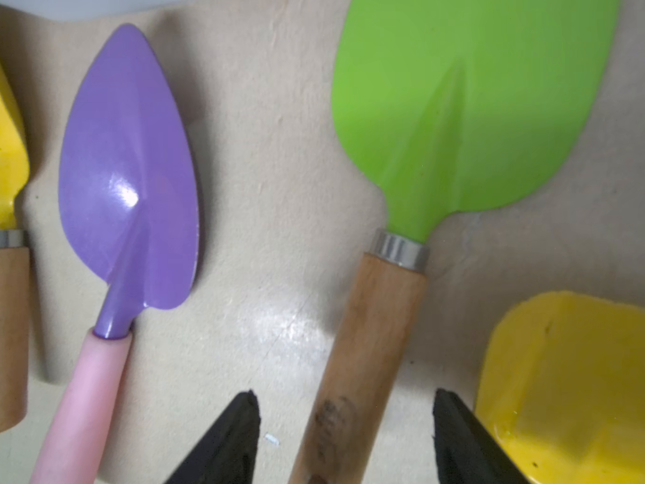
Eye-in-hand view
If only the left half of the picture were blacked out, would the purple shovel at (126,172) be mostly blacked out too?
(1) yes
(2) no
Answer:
1
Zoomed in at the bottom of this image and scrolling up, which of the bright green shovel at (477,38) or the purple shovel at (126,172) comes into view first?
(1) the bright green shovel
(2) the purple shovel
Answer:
2
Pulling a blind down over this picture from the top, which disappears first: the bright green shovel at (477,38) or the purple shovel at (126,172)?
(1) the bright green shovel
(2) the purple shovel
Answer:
1
